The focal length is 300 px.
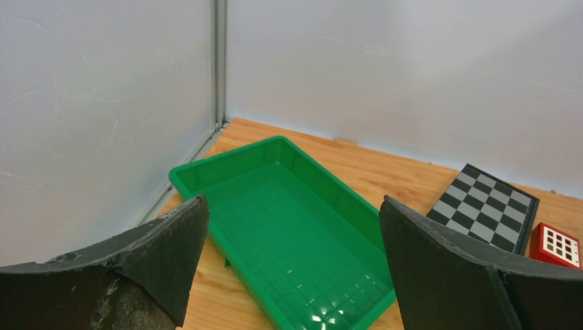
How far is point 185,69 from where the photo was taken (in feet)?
1.90

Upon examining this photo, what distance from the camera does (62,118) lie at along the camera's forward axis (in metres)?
0.34

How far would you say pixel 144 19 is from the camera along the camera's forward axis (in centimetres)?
43.2

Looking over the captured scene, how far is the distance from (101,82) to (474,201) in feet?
2.18

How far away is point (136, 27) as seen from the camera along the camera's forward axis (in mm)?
421

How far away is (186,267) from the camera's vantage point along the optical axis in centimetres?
11.9

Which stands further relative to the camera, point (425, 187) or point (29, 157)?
point (425, 187)

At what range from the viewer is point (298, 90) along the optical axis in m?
0.72

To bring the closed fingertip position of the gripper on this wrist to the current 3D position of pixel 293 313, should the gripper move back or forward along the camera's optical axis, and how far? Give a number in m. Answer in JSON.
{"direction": "forward", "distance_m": 0.244}

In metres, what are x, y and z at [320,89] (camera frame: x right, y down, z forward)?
(0.055, -0.187, 0.713)

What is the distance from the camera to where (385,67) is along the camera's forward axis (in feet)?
2.16

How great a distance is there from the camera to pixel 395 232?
0.13 metres

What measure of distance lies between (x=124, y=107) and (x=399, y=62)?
54.2cm

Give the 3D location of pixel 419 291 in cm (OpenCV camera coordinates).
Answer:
(4.3, 4.3, 10.3)

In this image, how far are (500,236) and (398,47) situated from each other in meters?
0.42

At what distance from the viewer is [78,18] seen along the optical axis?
0.33 m

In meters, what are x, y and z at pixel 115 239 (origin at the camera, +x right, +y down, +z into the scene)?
(-0.056, 0.022, 0.091)

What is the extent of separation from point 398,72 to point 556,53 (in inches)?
11.76

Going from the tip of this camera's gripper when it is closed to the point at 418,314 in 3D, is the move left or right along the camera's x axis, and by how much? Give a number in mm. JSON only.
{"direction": "right", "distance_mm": 44}

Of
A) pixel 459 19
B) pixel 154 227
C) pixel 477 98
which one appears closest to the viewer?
pixel 154 227

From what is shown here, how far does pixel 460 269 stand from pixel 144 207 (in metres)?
0.56

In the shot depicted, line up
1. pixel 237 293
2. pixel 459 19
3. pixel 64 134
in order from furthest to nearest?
pixel 459 19 → pixel 237 293 → pixel 64 134

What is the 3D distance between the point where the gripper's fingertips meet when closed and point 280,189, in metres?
0.43

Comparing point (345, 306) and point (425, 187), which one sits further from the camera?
point (425, 187)

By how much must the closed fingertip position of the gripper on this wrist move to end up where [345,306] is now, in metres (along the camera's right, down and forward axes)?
(0.069, 0.176, 0.263)

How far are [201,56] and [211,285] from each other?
0.47 m

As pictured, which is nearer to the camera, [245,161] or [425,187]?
[245,161]
